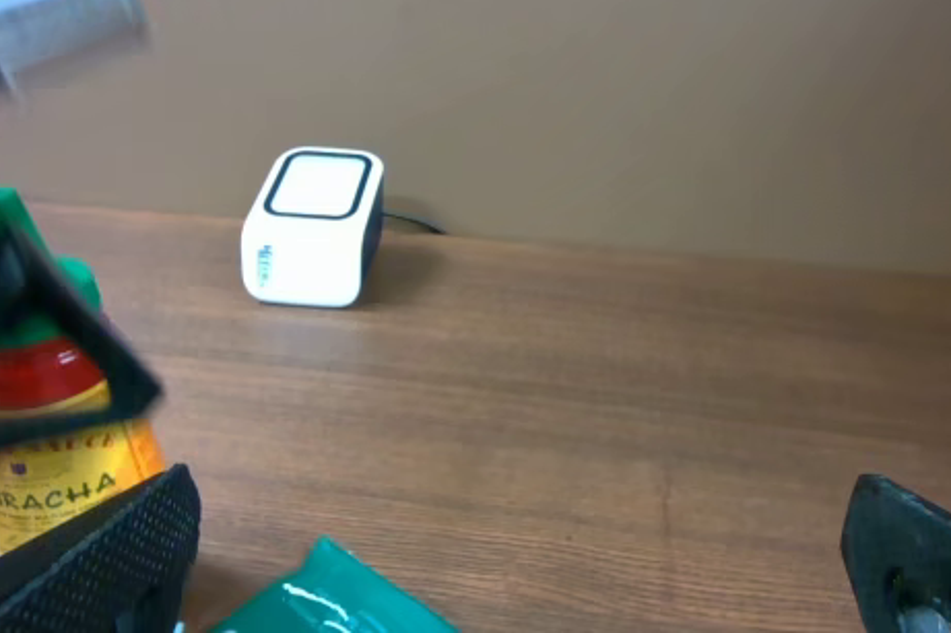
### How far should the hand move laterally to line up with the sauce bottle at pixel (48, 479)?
15.6cm left

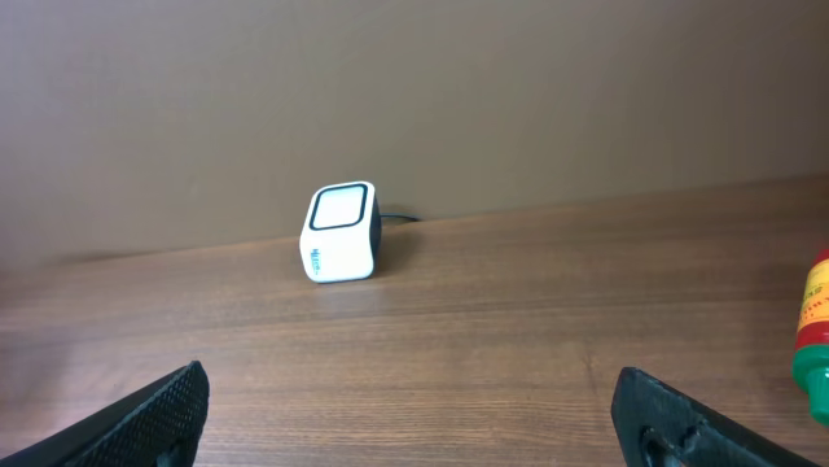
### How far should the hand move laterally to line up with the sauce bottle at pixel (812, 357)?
25.2cm right

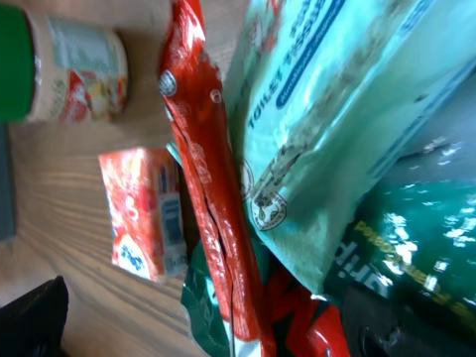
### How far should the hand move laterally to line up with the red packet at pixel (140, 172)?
3.5cm left

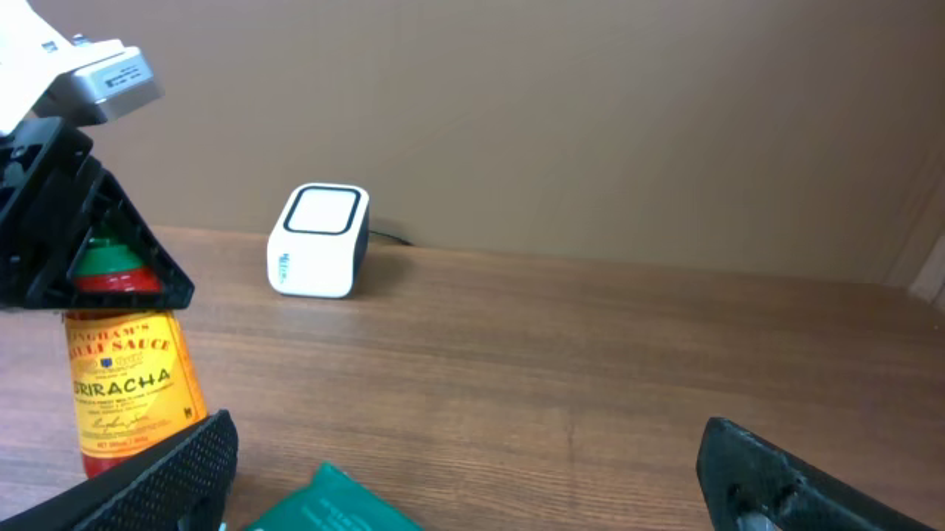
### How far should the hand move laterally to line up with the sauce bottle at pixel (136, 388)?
15.0cm left

